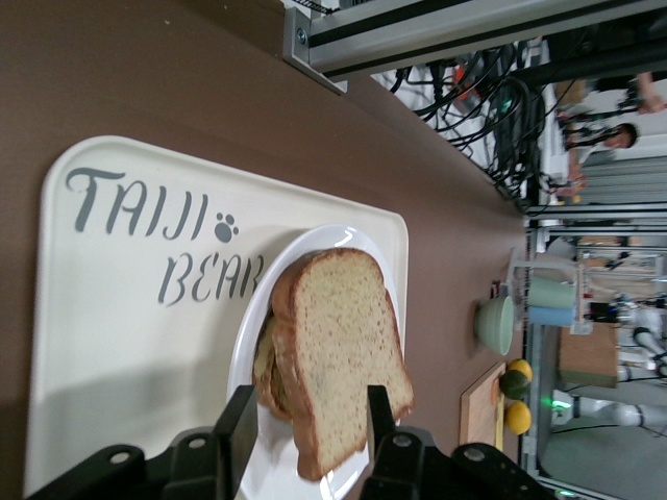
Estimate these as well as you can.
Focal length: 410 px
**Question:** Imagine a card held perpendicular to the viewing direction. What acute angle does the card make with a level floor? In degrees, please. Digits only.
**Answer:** 57

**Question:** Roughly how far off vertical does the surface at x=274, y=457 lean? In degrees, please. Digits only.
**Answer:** 89

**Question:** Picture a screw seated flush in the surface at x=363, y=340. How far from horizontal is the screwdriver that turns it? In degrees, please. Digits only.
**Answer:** 76

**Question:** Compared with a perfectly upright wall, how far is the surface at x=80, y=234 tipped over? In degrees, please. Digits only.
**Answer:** 90

